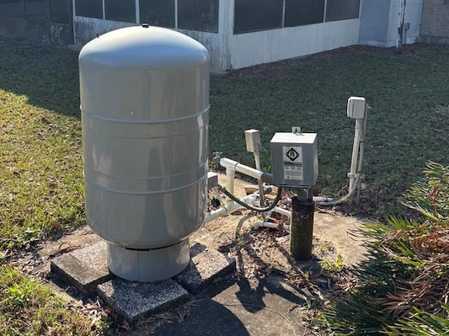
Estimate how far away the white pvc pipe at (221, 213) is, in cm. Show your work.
Endpoints: (204, 220), (241, 207)
Real size ≈ 29.1 cm
Apparent size = √((241 − 204)² + (220 − 207)²) = 39 px
Focal length ≈ 530 px
Depth = focal length × real size / apparent size = 530 × 29.1 / 39 = 395.5 cm
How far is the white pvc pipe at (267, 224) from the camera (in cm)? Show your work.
Endpoints: (252, 225), (279, 224)
Real size ≈ 19.9 cm
Apparent size = √((279 − 252)² + (225 − 224)²) = 27 px
Depth = focal length × real size / apparent size = 530 × 19.9 / 27 = 390.6 cm
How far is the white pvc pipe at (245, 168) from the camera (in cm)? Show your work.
Endpoints: (219, 161), (271, 180)
Real size ≈ 41.8 cm
Apparent size = √((271 − 219)² + (180 − 161)²) = 55 px
Depth = focal length × real size / apparent size = 530 × 41.8 / 55 = 402.8 cm
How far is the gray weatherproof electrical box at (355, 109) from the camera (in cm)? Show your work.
Endpoints: (356, 96), (356, 120)
Real size ≈ 17.8 cm
Apparent size = 120 − 96 = 24 px
Depth = focal length × real size / apparent size = 530 × 17.8 / 24 = 393.1 cm
